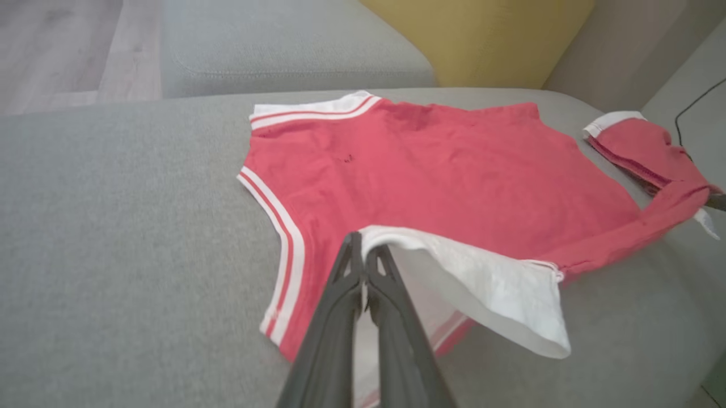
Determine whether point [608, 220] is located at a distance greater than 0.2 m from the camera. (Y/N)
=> Y
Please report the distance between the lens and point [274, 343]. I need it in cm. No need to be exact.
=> The camera is 17 cm from point [274, 343].
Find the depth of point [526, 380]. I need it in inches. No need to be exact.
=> It's about 7 in away.
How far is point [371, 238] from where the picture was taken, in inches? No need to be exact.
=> About 4 in from the camera.
